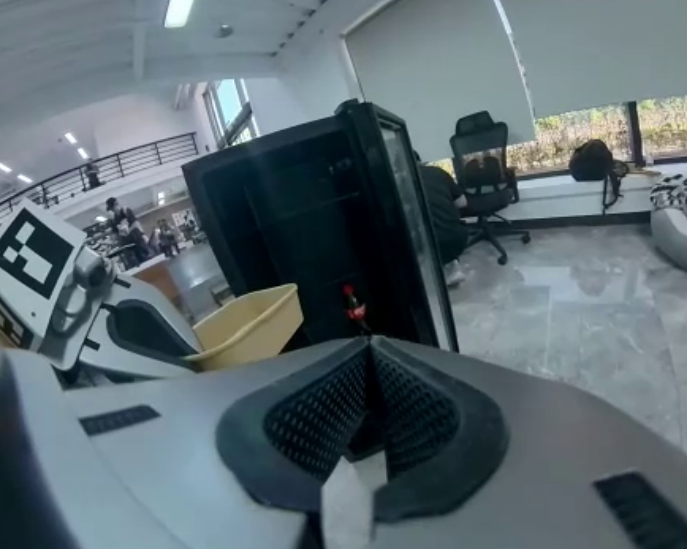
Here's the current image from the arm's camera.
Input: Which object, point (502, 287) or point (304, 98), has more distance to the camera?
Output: point (304, 98)
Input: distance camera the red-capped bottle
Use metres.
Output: 0.67
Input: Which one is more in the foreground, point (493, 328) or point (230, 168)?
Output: point (230, 168)
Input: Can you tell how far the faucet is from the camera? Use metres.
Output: can't see any faucet
